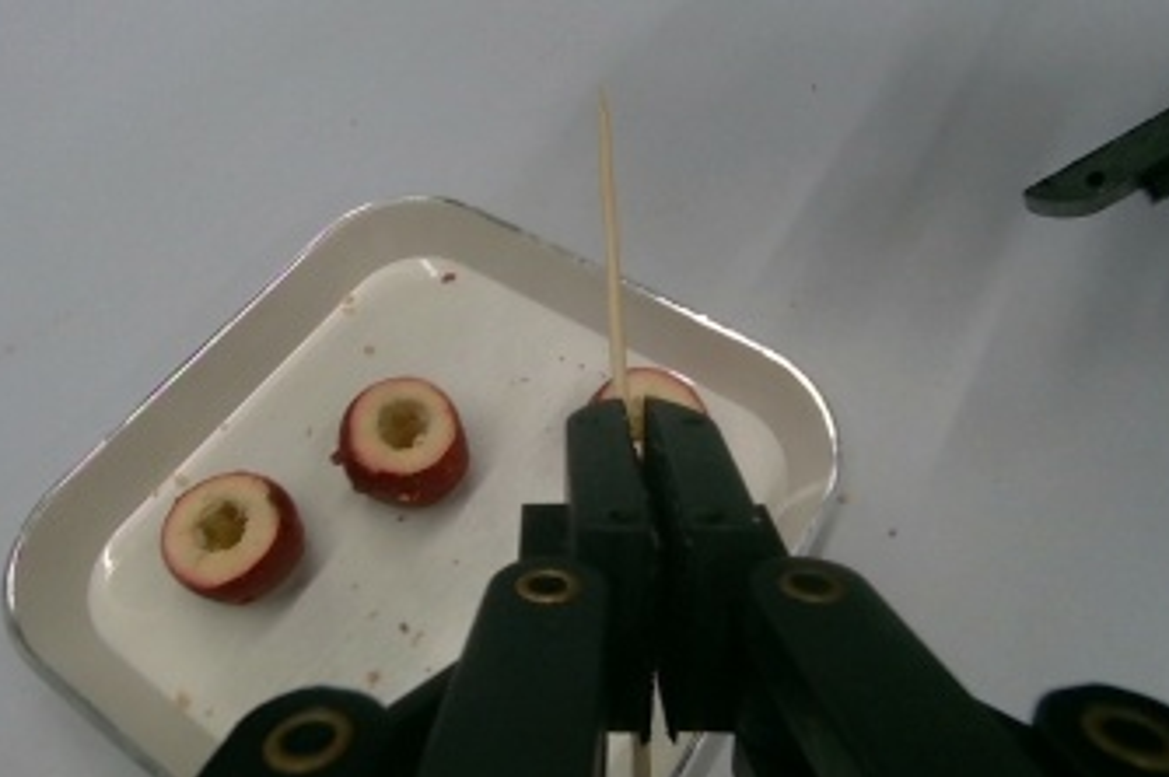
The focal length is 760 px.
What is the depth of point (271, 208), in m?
0.244
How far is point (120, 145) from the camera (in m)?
0.262
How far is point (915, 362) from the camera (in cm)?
20.6
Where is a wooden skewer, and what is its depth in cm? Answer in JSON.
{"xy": [603, 120], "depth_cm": 25.3}
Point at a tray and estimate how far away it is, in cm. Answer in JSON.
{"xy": [425, 292], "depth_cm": 22.1}
